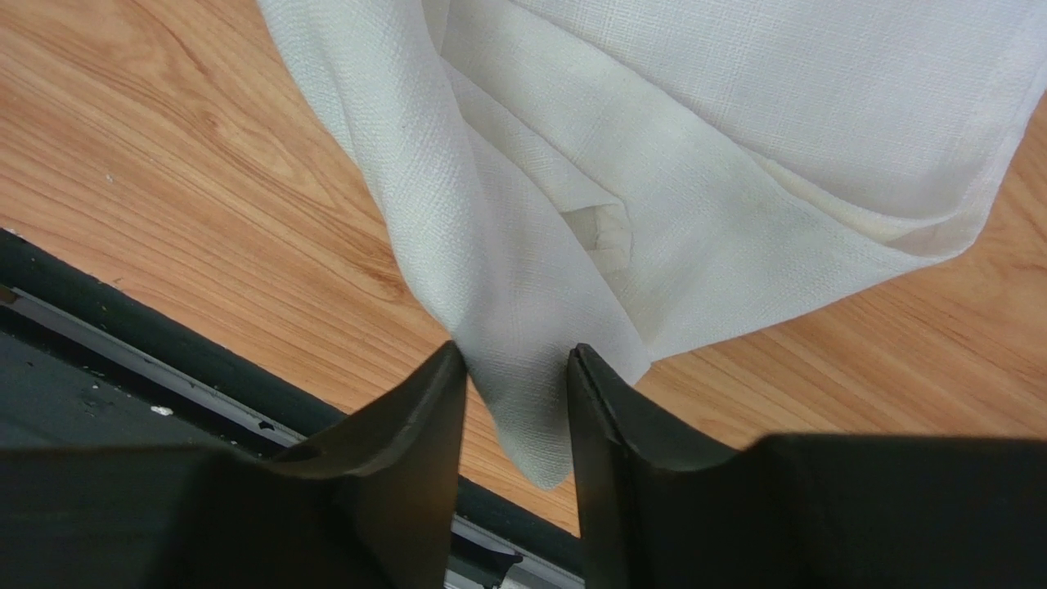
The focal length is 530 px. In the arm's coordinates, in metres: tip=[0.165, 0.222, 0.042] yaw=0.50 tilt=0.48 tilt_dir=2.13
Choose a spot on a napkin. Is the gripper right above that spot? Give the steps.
Napkin: pixel (688, 148)
Spot straight below the gripper: (514, 353)
Error right in the image ≈ 0.050 m
Error up in the image ≈ 0.052 m
Image right, in the arm's axes = (cos(yaw), sin(yaw)) = (cos(0.50), sin(0.50)) = (0.878, 0.479)
Image up, in the arm's axes = (-sin(yaw), cos(yaw)) = (-0.479, 0.878)
Move = error right × image right + error up × image up = 0.050 × (0.878, 0.479) + 0.052 × (-0.479, 0.878) = (0.019, 0.070) m
Target = tip + move = (0.165, 0.222) + (0.019, 0.070) = (0.184, 0.292) m
Distance to move = √(0.019² + 0.070²) = 0.073 m
Lined up (within 0.02 m)? 0.073 ≥ 0.02, so no
